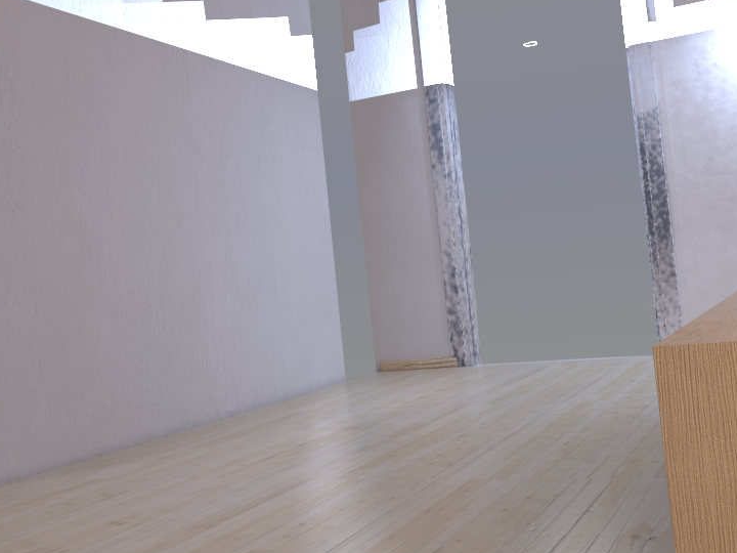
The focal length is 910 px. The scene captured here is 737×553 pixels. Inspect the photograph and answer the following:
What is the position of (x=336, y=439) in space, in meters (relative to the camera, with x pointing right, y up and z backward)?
(-0.09, -0.45, -2.51)

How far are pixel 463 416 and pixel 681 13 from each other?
6.50 feet

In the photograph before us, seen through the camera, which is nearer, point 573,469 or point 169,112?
point 573,469

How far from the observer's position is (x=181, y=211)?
10.2ft

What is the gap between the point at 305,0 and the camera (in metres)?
4.05

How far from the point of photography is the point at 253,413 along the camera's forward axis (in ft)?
10.8

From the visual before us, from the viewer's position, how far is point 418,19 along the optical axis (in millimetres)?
4198

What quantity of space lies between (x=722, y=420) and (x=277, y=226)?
2774 mm

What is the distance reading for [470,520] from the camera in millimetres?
1532

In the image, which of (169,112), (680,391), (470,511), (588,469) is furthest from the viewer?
(169,112)

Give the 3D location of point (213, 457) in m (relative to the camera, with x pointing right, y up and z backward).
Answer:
(-0.41, -0.48, -2.43)

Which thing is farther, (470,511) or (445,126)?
(445,126)

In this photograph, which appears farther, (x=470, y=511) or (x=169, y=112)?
(x=169, y=112)

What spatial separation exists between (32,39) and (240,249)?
1116mm

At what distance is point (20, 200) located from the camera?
248 cm

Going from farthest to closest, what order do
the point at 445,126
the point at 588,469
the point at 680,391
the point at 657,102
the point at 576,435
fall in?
1. the point at 445,126
2. the point at 657,102
3. the point at 576,435
4. the point at 588,469
5. the point at 680,391

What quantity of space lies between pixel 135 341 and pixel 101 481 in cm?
67

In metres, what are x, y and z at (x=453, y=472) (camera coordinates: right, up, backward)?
(0.18, -0.41, -1.92)

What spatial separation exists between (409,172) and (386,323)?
72cm

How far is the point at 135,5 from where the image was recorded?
299 centimetres

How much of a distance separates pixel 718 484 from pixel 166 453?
1854 millimetres

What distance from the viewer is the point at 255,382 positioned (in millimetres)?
3414

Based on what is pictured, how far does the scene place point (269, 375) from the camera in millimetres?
3506
